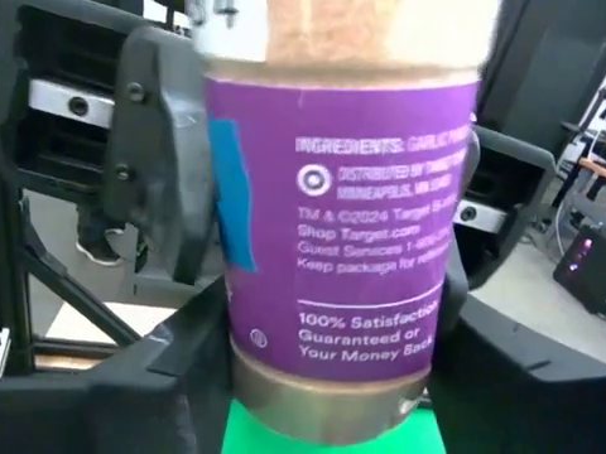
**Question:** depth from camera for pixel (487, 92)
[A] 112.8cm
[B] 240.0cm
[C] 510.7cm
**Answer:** C

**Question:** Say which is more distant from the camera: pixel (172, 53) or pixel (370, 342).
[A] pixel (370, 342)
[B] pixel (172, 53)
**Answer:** B

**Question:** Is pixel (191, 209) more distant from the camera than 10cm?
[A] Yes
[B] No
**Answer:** B

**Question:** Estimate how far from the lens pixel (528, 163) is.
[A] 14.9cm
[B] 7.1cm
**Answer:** A

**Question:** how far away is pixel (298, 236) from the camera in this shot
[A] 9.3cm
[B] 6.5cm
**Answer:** B

